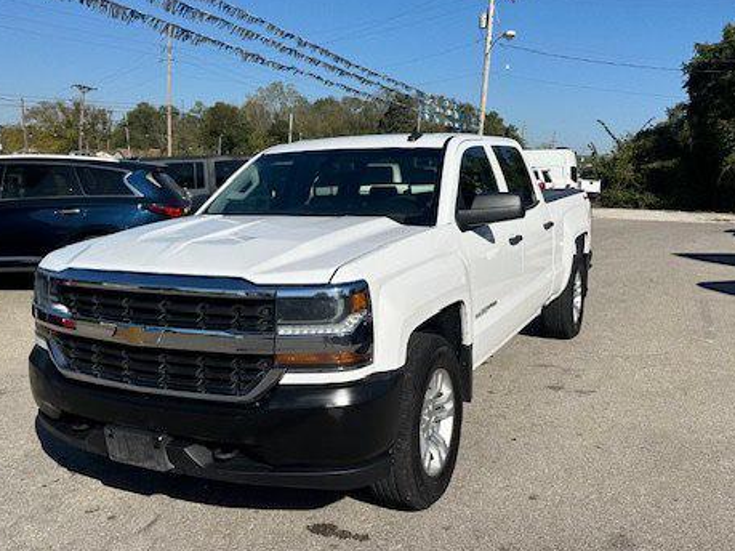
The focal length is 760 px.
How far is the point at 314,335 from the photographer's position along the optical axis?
2992mm

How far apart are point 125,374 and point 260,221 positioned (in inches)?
50.8

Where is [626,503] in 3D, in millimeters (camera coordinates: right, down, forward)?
(1230, 1085, 3794)

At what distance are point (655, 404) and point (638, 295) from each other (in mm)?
4959

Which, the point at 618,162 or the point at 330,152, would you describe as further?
the point at 618,162

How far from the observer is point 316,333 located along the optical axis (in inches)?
118

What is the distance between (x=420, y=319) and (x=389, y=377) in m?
0.39

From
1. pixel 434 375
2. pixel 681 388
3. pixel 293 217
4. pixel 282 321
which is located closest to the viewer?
pixel 282 321

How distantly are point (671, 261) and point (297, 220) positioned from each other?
1156cm

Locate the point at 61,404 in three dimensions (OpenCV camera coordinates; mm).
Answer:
(-1382, 584, 3383)

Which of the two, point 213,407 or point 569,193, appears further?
point 569,193

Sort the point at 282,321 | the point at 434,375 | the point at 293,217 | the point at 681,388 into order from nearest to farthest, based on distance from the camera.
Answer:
the point at 282,321 < the point at 434,375 < the point at 293,217 < the point at 681,388

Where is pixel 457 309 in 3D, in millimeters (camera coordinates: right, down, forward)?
(461, 177, 4020)

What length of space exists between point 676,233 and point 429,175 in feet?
63.9

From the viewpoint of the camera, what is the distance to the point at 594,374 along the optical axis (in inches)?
241

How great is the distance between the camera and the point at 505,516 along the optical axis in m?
3.62

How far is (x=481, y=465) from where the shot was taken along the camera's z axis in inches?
165

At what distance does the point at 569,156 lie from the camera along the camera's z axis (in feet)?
102

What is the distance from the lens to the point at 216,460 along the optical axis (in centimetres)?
309

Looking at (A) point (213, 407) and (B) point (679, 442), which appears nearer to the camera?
(A) point (213, 407)

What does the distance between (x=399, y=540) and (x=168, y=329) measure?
1350 mm

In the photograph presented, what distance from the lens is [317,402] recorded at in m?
2.98

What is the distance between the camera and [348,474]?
3070 mm
